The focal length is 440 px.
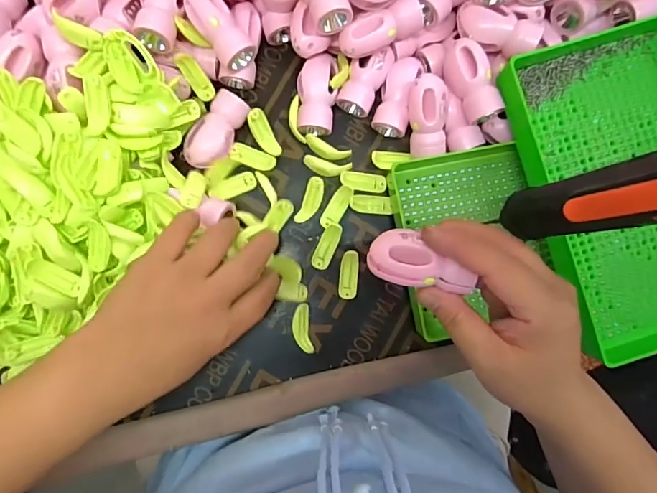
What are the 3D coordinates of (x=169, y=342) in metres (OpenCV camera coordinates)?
(-0.106, 0.064, 0.295)

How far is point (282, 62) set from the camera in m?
0.394

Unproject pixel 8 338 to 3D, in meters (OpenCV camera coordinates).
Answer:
(-0.242, 0.070, 0.335)

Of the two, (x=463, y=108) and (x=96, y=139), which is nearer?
(x=96, y=139)

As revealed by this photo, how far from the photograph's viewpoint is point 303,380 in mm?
381

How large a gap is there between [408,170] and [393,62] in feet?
0.304

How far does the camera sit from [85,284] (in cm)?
33.0

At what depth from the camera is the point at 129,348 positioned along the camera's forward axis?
0.290m

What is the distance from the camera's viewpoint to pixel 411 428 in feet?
1.235

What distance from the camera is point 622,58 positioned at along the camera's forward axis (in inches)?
14.48

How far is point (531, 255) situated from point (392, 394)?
8.49 inches

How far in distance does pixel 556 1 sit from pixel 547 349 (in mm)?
289

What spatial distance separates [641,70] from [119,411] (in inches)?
18.62

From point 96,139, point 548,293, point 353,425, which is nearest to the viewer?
point 548,293

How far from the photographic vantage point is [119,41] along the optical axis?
31.7 cm

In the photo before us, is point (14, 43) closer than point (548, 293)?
No

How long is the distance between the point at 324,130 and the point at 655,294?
0.304 m

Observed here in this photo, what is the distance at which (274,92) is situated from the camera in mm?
394

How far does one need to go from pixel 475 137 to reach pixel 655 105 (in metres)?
0.148

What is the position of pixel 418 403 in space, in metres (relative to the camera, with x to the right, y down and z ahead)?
(0.087, 0.152, 0.429)

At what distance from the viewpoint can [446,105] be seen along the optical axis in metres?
0.369

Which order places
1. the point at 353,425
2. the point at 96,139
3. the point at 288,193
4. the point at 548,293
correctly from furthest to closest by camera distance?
the point at 288,193
the point at 353,425
the point at 96,139
the point at 548,293

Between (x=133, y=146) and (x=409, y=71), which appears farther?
(x=409, y=71)
